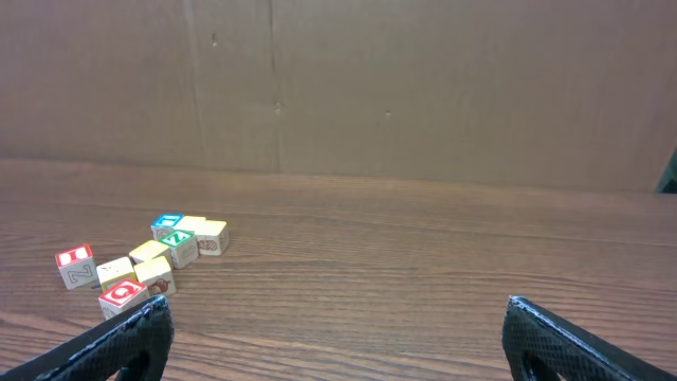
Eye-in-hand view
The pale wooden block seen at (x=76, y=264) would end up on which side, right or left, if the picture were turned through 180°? right
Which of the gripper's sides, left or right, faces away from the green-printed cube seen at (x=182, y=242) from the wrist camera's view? right
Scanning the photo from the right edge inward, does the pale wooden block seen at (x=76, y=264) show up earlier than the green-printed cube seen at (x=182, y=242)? no
